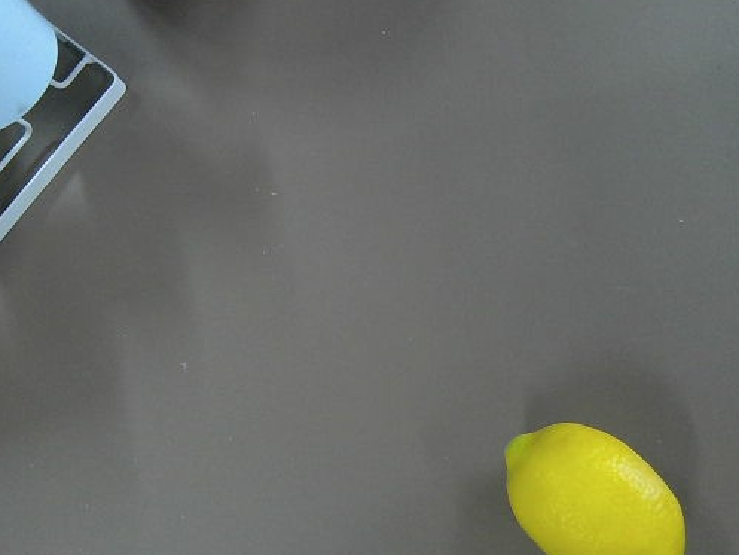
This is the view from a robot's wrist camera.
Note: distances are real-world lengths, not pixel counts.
- how far the spot at <122, 255> from the spot at <617, 331>
- 0.285 metres.
- how far the spot at <36, 424> from the spot at <164, 319>
- 0.095 metres.
- how far the spot at <677, 301> from the spot at <509, 34>
- 0.180 metres.
- What's the depth to the spot at <164, 319>?
- 0.397 metres.
- What distance is the spot at <617, 331> from the camera at?
- 0.382 metres.
